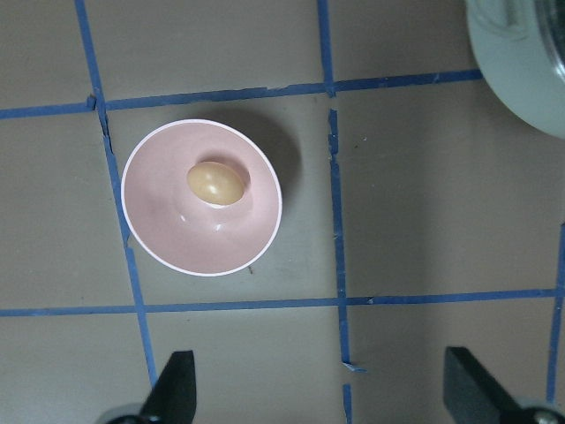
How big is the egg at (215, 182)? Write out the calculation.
Actual size ≈ 5.7 cm
Opposite edges: (187, 173), (243, 192)
Size in the image = √((243 - 187)² + (192 - 173)²) = 59 px
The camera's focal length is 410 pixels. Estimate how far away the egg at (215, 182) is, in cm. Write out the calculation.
Distance = focal length × actual size / size in the image = 410 × 5.7 / 59 = 39.6 cm
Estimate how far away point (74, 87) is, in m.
0.392
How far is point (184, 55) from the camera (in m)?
0.379
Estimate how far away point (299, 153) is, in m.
0.401
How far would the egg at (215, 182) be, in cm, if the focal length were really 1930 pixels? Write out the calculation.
Distance = focal length × actual size / size in the image = 1930 × 5.7 / 59 = 186.5 cm
